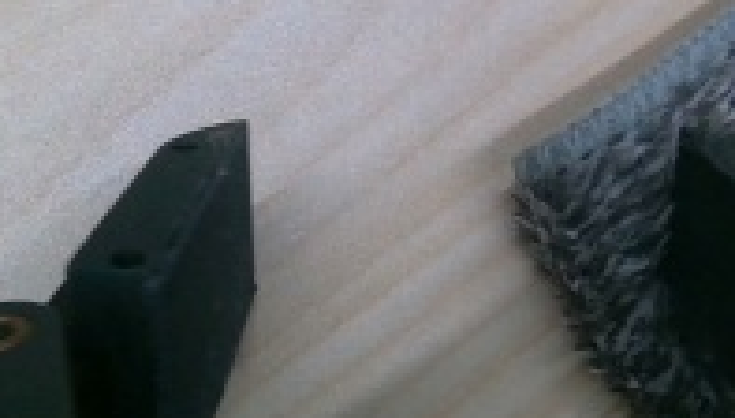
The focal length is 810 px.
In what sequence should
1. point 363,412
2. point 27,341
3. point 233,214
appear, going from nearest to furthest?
point 27,341, point 233,214, point 363,412

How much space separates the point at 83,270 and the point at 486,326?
60mm

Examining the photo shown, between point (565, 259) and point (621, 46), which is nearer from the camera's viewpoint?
point (565, 259)

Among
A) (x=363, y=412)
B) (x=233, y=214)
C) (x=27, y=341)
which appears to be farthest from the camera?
(x=363, y=412)

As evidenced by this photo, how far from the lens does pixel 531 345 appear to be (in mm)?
112

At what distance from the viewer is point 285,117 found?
11.7 centimetres

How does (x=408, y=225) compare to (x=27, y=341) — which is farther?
(x=408, y=225)

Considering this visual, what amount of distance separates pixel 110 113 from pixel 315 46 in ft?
0.10

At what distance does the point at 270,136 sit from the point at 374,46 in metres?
0.02

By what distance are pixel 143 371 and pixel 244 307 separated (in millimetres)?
37

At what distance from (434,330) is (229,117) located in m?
0.04

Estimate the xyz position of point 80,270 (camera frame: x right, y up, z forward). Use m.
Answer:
(-0.023, -0.005, 0.067)

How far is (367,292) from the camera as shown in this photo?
11.1 cm

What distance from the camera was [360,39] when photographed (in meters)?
0.12

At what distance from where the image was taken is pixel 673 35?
0.419 feet

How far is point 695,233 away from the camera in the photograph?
0.292 feet

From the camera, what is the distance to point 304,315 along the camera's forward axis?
11.0cm

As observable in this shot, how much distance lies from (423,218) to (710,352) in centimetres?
4.3

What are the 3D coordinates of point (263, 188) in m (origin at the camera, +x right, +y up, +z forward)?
(-0.014, 0.003, 0.114)

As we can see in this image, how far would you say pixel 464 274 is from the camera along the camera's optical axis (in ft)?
0.37

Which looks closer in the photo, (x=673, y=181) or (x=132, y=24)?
(x=673, y=181)

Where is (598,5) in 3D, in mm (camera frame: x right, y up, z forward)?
(37, 33, 128)

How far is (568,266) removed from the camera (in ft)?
0.33
